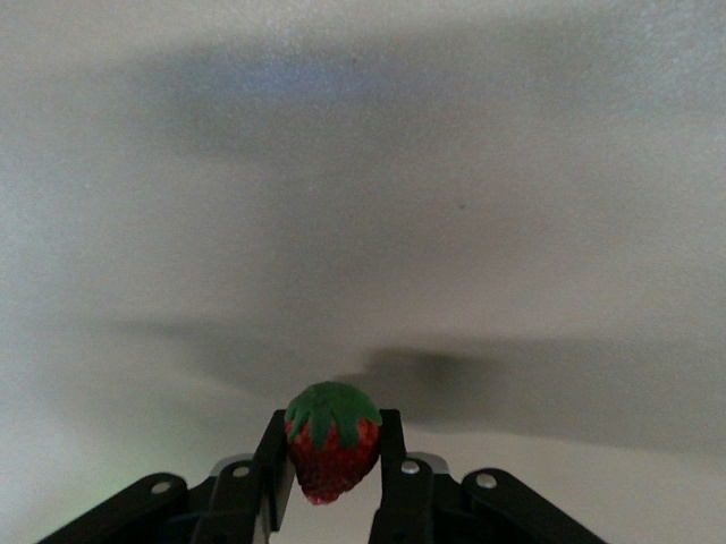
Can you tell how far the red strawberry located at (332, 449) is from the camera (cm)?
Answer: 13.3 cm.
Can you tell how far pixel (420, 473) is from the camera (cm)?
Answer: 11.4 cm.
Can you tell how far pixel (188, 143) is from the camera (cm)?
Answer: 14.2 cm.
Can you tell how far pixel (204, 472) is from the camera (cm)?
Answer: 22.9 cm.
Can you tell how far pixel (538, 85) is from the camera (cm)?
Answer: 10.6 cm.
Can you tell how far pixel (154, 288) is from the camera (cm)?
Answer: 17.7 cm.
